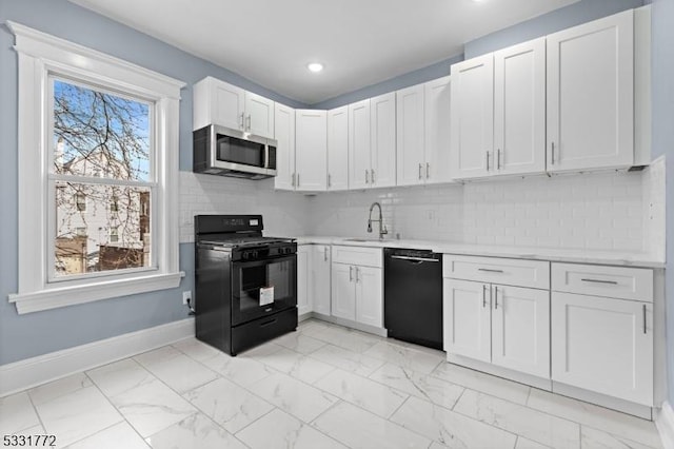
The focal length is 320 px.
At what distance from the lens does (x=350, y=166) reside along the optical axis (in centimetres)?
366

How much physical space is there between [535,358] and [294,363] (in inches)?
67.8

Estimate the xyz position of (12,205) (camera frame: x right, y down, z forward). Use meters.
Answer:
(-2.15, -0.13, 2.11)

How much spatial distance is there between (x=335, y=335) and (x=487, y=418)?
160 centimetres

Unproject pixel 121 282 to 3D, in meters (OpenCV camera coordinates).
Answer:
(-1.76, 0.48, 2.60)

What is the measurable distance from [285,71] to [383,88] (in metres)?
1.15

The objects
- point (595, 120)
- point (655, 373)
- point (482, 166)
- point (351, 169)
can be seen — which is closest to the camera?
point (655, 373)

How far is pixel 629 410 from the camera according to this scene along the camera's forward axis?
73.0 inches

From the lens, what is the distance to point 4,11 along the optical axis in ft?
6.84

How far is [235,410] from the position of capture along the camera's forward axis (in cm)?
190

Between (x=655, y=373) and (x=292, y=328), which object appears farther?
(x=292, y=328)

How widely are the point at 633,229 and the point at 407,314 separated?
177 centimetres

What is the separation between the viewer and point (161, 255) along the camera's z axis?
2.92 metres

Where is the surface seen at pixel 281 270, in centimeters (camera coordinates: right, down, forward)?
(-54, 45, 314)

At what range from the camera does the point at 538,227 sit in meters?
2.63

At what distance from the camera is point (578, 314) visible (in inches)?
77.9

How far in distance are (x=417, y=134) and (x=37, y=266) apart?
323cm

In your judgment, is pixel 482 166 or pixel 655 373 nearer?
pixel 655 373

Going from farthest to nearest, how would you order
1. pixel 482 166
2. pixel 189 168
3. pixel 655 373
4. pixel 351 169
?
pixel 351 169
pixel 189 168
pixel 482 166
pixel 655 373

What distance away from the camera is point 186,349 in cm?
280

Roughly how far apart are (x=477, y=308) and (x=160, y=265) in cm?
273

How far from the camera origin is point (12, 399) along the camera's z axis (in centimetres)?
200

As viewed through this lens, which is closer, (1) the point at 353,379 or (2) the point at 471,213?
(1) the point at 353,379
